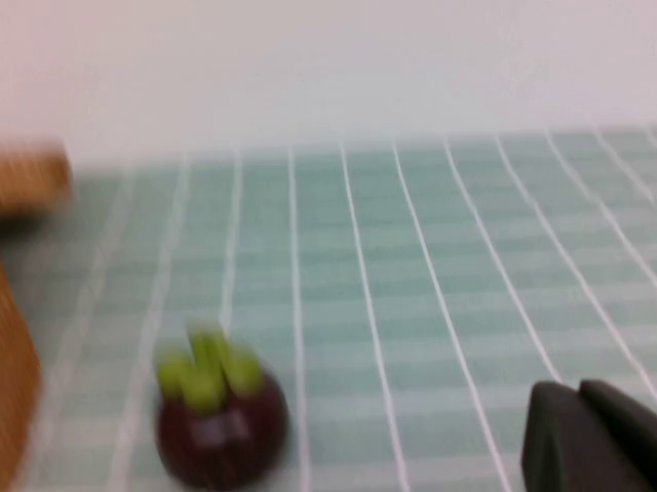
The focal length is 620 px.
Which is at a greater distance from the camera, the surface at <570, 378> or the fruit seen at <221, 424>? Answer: surface at <570, 378>
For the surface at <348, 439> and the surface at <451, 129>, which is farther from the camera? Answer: surface at <451, 129>
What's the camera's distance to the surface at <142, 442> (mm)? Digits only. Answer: 329
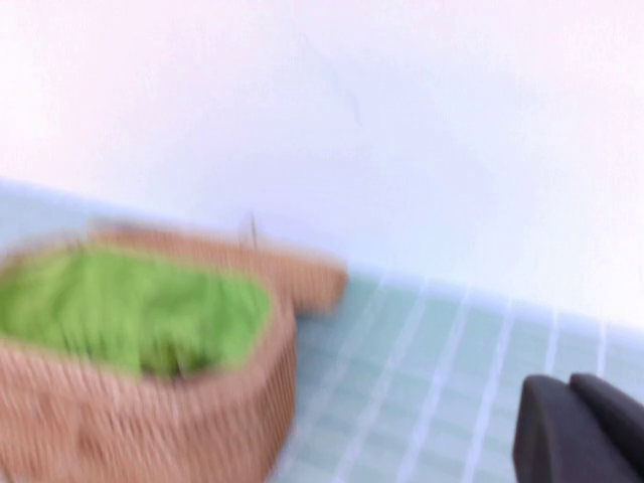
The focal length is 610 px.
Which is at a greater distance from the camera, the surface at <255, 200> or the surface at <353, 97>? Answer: surface at <255, 200>
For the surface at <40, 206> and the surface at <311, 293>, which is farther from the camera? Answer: surface at <40, 206>
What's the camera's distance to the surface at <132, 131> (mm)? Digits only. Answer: 784
